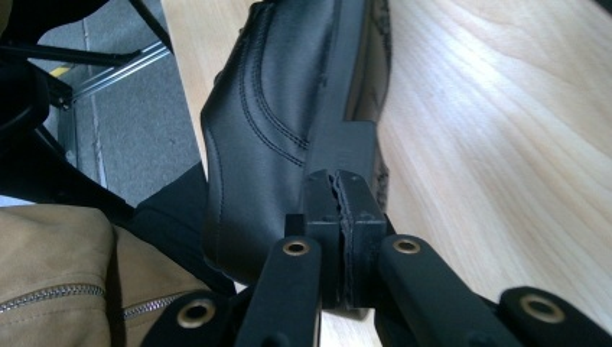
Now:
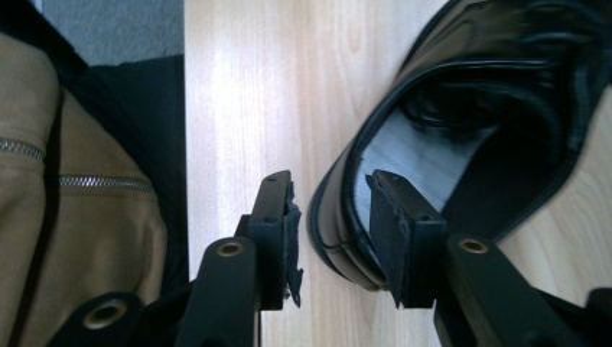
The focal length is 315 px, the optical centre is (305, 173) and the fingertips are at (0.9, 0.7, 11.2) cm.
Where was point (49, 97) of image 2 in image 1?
[103, 240]
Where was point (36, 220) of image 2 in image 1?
out of view
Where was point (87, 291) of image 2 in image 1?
out of view
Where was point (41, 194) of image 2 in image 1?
[104, 329]
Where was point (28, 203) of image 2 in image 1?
[92, 340]
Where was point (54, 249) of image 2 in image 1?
out of view
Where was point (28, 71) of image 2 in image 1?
[84, 225]
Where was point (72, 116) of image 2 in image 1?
[127, 249]
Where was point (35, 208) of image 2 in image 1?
[100, 344]
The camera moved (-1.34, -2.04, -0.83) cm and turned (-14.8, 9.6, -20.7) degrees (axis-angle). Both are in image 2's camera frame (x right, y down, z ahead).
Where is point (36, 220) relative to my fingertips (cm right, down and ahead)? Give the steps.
Same point in image 1: out of view, so can't triangulate
Estimated depth: about 19.5 cm
Right of the camera: about -16.8 cm
Down from the camera: about 3.0 cm
From the fingertips = (right, down, depth) - fingertips = (-16.8, 3.0, 19.5) - (0.9, 0.7, 11.2) = (-17.7, 2.3, 8.3) cm
Between the fingers? no
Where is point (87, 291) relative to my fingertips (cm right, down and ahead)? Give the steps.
Same point in image 1: out of view, so can't triangulate
Estimated depth: about 23.2 cm
Right of the camera: about -16.3 cm
Down from the camera: about 8.8 cm
From the fingertips = (right, down, depth) - fingertips = (-16.3, 8.8, 23.2) - (0.9, 0.7, 11.2) = (-17.2, 8.1, 12.0) cm
Between the fingers? no
